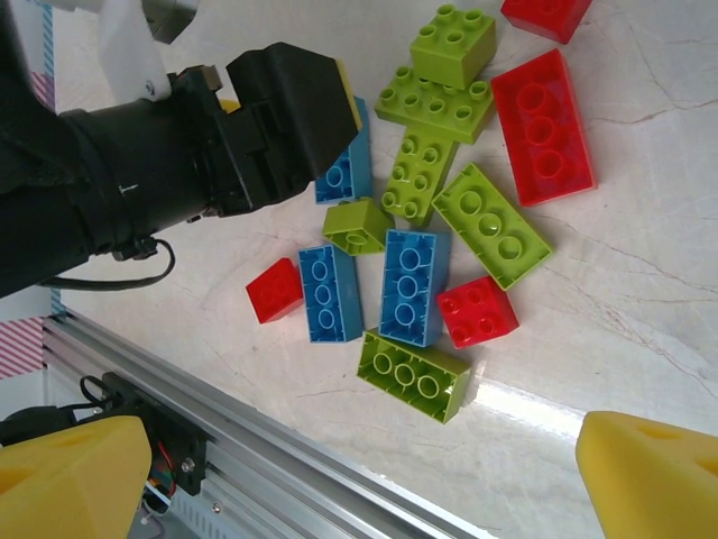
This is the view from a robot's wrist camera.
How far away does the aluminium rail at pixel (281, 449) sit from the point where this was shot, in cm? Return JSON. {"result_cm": 36.9}
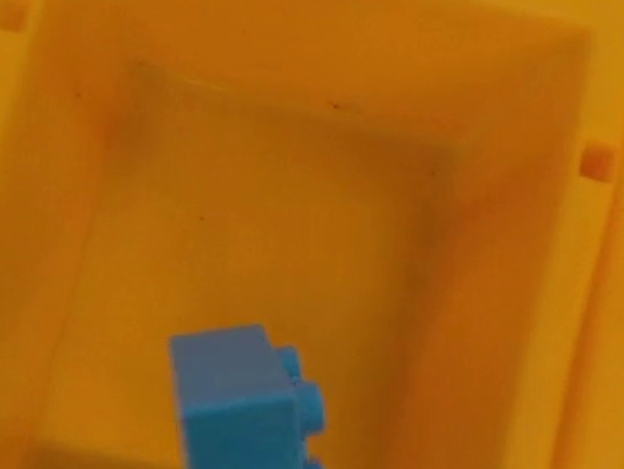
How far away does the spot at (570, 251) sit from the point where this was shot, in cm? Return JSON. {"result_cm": 12.5}
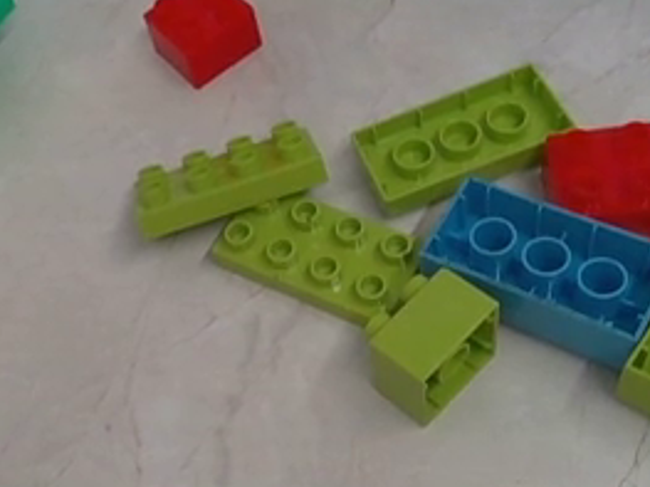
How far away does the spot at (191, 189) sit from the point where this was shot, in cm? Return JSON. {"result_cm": 32.3}
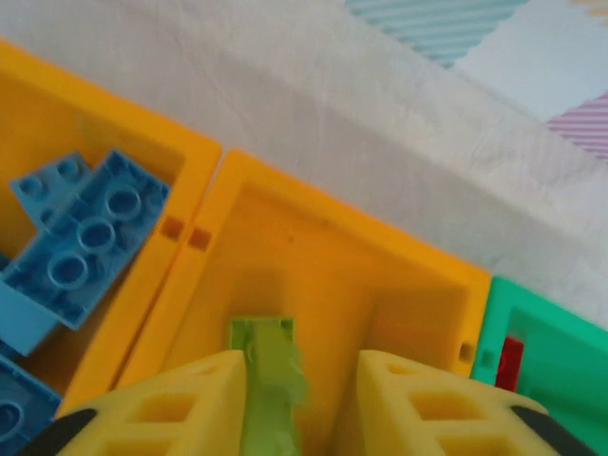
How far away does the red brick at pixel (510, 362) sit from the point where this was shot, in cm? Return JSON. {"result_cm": 21.2}
